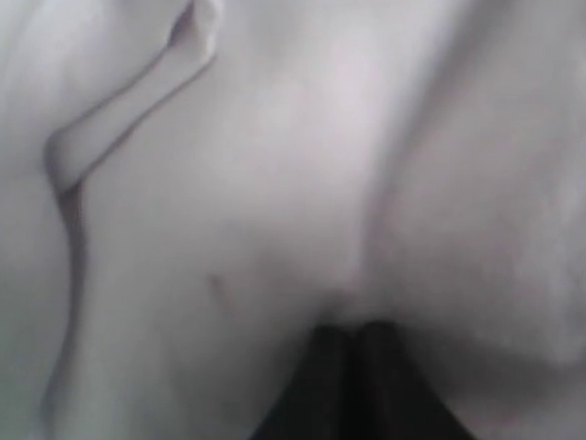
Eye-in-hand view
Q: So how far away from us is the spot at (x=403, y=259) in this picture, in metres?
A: ~0.106 metres
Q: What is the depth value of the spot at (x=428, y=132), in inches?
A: ~4.0 inches
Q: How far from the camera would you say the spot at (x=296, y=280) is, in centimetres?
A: ~11.2 centimetres
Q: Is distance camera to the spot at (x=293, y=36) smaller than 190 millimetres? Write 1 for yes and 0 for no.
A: 1
